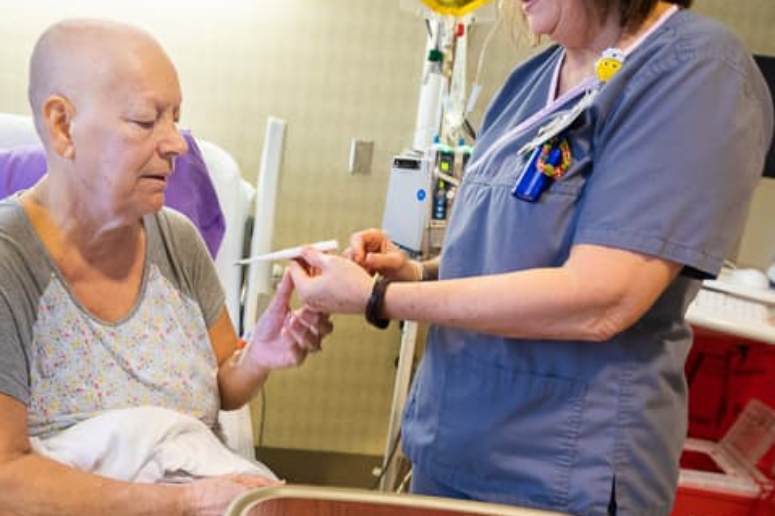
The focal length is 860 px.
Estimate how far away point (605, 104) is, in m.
0.956
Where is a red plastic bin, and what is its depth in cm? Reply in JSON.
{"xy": [728, 511], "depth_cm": 176.1}
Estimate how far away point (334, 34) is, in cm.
231.5
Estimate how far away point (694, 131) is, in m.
0.892
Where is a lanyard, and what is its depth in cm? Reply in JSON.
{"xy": [576, 91], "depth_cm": 103.6}
